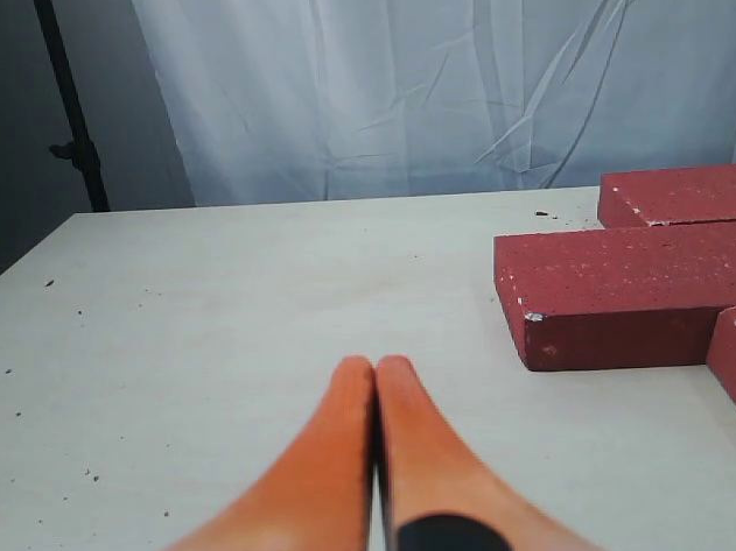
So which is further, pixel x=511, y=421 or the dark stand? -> The dark stand
